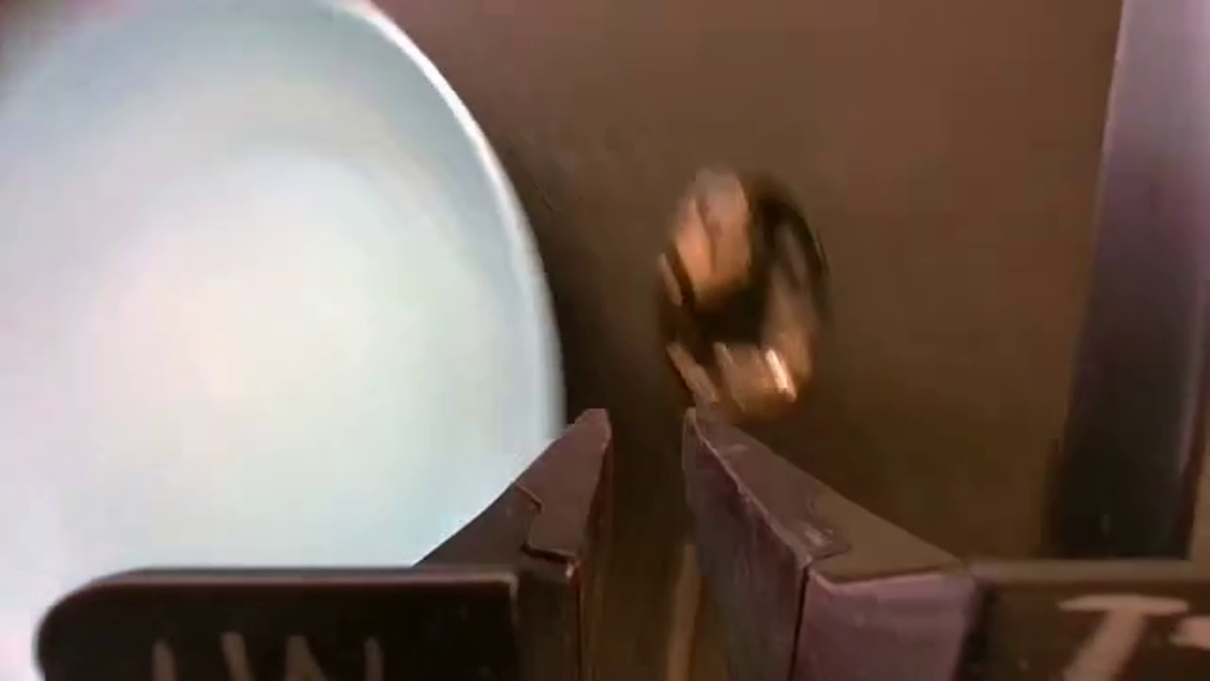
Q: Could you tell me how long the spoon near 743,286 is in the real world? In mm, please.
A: approximately 65 mm
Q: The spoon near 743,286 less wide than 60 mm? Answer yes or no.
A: yes
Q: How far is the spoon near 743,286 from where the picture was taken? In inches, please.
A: approximately 6.4 in
